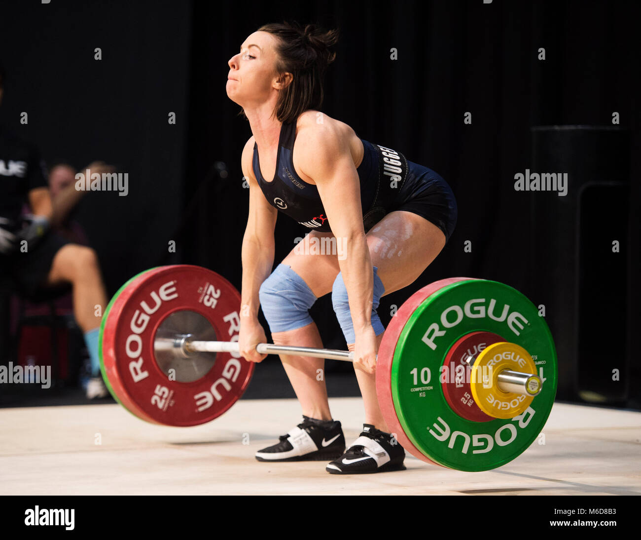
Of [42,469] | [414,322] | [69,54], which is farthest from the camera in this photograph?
[69,54]

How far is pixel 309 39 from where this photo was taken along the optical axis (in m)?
4.65

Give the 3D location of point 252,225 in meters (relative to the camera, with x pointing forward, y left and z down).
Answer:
(5.01, 0.18, -0.12)

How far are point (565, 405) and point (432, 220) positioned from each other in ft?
9.73

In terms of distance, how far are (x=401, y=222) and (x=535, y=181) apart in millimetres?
3094

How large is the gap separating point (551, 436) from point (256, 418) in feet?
4.46

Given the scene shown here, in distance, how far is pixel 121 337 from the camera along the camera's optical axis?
535 centimetres

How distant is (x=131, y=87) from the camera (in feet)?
30.0

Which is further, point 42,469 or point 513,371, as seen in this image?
point 42,469

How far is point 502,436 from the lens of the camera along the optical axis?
3.96 m

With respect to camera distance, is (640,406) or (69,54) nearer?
(640,406)

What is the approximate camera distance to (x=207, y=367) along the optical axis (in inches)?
221

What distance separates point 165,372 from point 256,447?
351mm

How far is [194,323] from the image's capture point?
5645 mm

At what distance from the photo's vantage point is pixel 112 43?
9.07 meters

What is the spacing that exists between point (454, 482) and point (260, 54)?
3.83ft

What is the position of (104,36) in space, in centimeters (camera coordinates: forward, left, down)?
(905, 106, -114)

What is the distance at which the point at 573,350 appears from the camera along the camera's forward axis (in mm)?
7477

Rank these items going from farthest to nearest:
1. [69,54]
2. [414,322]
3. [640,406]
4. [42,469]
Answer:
[69,54] → [640,406] → [42,469] → [414,322]

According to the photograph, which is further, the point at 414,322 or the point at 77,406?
the point at 77,406

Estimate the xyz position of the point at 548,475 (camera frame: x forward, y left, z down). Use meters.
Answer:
(4.49, -0.56, 0.50)

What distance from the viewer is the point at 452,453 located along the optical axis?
381cm

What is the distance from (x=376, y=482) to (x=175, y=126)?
17.1ft
